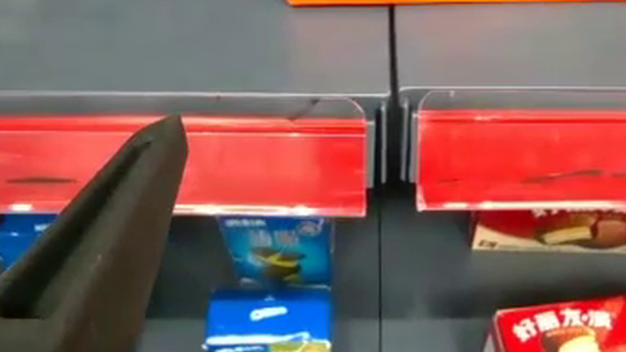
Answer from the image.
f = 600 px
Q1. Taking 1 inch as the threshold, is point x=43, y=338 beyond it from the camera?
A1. Yes.

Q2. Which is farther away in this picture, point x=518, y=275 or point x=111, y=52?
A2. point x=518, y=275

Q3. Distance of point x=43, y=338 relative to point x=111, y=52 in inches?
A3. 7.9

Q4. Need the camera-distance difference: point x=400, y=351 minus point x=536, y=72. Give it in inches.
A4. 14.2

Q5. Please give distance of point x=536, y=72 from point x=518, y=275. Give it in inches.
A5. 17.1

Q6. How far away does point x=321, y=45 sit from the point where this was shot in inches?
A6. 9.9

